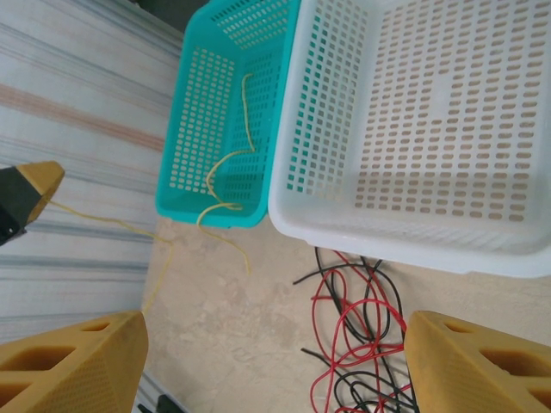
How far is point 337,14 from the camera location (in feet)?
1.33

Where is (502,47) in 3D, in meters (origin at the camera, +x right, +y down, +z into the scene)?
(0.223, -0.152, 0.327)

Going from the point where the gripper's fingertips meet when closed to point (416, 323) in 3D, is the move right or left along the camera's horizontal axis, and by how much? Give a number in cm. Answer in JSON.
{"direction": "right", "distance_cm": 3.7}

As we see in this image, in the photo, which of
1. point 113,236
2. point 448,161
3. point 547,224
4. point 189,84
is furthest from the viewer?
point 113,236

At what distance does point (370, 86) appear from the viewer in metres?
0.42

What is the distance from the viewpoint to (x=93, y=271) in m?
0.74

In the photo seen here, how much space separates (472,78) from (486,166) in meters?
0.09

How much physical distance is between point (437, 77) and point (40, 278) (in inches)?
30.11

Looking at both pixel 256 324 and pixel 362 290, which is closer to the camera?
pixel 362 290

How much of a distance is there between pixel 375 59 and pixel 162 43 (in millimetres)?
576

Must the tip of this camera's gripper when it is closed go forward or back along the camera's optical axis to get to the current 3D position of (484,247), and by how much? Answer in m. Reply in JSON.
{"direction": "forward", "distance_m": 0.148}

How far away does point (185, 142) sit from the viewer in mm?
575

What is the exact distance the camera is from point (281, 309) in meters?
0.47

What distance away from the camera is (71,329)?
8.0cm

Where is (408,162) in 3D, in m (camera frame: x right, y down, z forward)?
(0.149, -0.047, 0.373)

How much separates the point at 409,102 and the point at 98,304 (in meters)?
0.74

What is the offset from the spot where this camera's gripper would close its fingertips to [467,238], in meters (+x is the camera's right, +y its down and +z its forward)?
(0.158, -0.006, 0.182)

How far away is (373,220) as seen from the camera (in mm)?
376

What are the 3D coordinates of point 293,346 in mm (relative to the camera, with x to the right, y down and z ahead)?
(26, 188, 448)

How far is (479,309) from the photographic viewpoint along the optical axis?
1.017 feet

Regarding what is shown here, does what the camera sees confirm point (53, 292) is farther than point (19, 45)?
Yes

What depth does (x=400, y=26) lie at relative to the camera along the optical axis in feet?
1.33

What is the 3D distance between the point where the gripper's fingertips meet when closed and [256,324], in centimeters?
43.1

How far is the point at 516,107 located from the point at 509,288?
16.6cm

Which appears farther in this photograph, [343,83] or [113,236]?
[113,236]

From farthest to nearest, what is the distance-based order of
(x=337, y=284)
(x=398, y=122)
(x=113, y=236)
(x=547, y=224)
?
(x=113, y=236)
(x=337, y=284)
(x=398, y=122)
(x=547, y=224)

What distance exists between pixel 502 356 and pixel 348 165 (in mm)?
359
